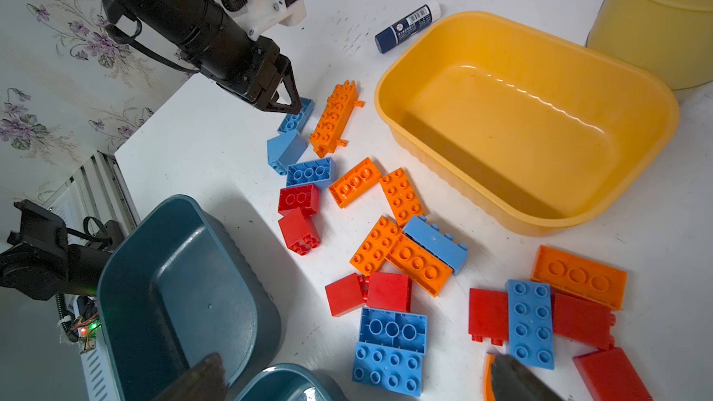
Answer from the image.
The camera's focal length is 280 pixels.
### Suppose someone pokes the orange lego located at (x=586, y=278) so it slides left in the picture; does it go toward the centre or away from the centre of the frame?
Toward the centre.

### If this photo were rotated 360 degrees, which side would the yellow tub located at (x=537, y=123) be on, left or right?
Right.

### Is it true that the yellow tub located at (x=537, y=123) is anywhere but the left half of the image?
Yes.

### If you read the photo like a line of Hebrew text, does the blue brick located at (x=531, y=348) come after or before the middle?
Before.

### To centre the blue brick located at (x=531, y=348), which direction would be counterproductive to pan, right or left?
Left.

